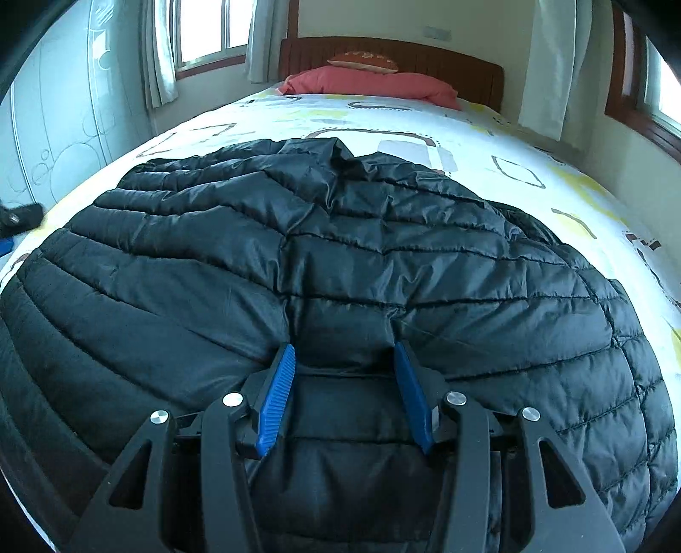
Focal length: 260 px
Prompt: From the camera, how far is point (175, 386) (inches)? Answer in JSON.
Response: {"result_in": 3.5}

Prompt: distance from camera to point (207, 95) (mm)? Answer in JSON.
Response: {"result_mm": 1390}

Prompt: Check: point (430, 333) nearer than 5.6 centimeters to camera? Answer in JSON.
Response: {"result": false}

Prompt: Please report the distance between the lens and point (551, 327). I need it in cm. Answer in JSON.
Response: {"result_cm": 11.2}

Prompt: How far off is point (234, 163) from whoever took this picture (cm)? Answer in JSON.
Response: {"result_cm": 17.0}

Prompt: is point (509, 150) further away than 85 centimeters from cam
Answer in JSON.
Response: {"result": false}

